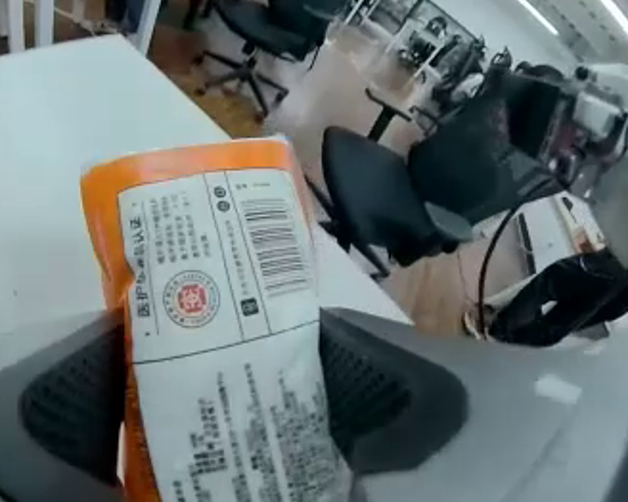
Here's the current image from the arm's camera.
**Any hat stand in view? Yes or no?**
No.

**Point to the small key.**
I'd need a view that shows the small key, and this one doesn't.

